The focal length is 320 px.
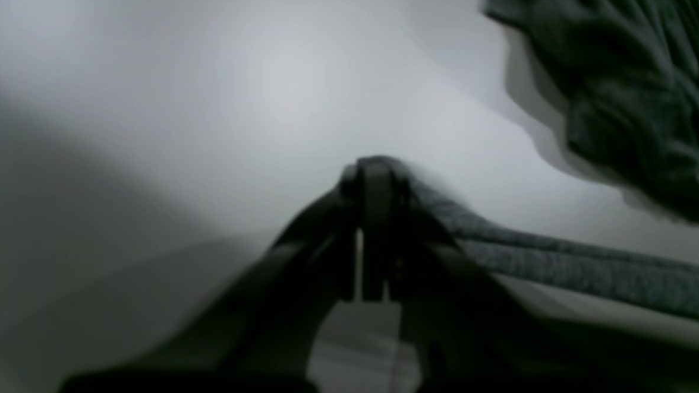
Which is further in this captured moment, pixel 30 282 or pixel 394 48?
pixel 394 48

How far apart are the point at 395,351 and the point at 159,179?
141 mm

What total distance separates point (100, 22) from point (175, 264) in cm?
13.1

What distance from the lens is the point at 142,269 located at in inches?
5.84

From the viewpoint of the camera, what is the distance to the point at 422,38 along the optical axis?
0.20 m

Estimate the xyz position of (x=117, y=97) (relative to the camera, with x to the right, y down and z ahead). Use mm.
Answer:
(-114, -49, 165)

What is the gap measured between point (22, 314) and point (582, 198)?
288 millimetres

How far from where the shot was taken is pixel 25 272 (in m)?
0.14

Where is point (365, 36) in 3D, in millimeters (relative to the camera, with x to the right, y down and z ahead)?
(10, -96, 195)

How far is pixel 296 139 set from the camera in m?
0.17

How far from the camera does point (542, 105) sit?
0.20 meters

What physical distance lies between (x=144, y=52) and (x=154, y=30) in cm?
1.4

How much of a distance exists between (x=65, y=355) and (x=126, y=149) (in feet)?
0.30

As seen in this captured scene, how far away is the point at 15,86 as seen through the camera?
159mm

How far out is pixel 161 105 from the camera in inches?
6.60

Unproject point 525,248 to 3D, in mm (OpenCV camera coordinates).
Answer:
(98, 29, 173)

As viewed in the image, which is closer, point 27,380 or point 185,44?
point 27,380

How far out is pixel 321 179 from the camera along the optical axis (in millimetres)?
170

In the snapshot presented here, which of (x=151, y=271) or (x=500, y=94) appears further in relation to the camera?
(x=500, y=94)

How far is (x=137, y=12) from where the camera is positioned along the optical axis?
0.577ft

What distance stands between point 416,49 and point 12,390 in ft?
0.83
